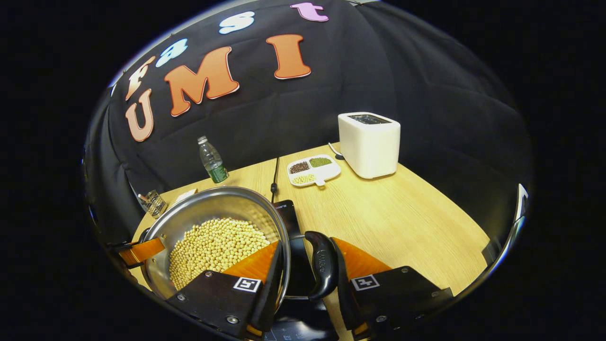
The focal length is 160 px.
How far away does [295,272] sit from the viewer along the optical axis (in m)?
0.17

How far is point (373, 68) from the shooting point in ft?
1.71

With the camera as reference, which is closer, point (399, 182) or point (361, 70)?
point (399, 182)

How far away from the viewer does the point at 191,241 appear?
17.4 centimetres

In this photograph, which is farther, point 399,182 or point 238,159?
point 238,159

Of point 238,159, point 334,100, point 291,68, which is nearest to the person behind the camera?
point 291,68

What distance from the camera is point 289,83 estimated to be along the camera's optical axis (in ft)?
1.71

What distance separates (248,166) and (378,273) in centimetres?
64.9

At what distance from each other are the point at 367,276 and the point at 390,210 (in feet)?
0.82

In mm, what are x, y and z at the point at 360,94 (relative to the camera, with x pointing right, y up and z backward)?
(270, 433, -598)

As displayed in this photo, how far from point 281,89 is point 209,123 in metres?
0.35

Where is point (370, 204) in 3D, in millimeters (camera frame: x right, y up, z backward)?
(144, -74, -301)

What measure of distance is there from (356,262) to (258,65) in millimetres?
718

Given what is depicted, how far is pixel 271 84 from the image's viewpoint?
508 mm

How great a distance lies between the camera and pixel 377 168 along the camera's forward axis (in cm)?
34.9

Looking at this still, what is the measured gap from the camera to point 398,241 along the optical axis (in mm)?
199

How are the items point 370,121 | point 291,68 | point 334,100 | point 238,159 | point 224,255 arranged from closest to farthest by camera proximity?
point 224,255
point 370,121
point 291,68
point 334,100
point 238,159

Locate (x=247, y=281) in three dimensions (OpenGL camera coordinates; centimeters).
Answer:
(-3.2, -7.0, -6.2)

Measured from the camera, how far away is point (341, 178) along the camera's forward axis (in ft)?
1.34

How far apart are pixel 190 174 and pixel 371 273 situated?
84.8cm

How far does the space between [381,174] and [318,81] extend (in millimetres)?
510

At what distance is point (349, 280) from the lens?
0.219 ft

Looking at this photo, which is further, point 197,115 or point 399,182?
point 197,115
